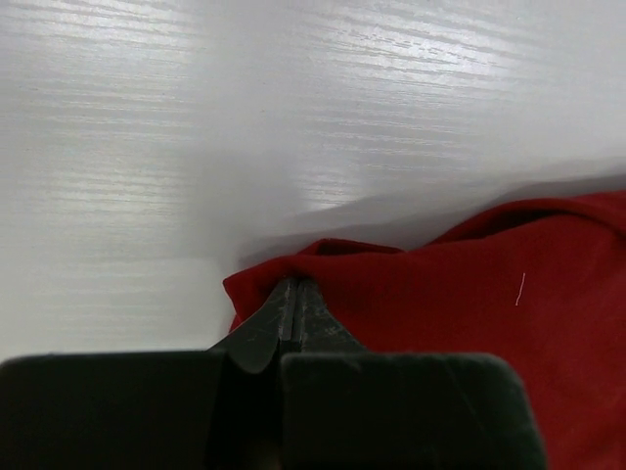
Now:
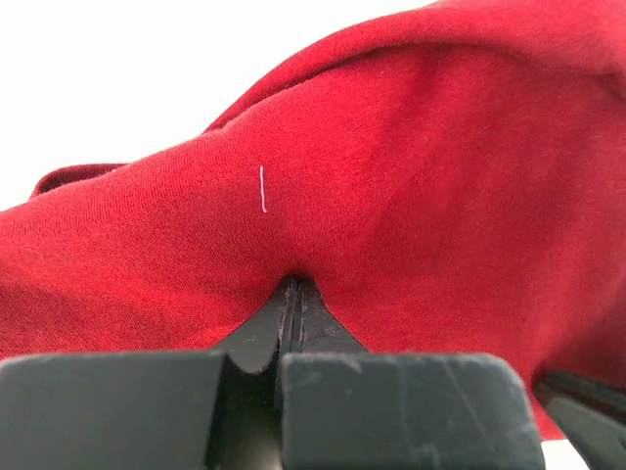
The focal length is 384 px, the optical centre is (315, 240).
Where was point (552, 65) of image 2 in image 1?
out of view
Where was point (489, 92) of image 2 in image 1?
out of view
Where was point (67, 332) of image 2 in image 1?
hidden
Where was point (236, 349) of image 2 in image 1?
on the gripper
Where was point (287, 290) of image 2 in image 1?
on the gripper
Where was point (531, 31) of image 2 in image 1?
out of view
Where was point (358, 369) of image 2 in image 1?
on the gripper
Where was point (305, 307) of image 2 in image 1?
on the gripper
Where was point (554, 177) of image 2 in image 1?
out of view
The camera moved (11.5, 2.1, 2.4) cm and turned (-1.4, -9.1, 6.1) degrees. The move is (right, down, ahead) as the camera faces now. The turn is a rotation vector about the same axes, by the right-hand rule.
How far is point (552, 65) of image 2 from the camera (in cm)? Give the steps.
Match in image 1: out of view, so can't triangulate
Estimated depth ≈ 12.5 cm
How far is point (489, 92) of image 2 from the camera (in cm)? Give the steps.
Match in image 1: out of view, so can't triangulate
Estimated depth ≈ 12.8 cm
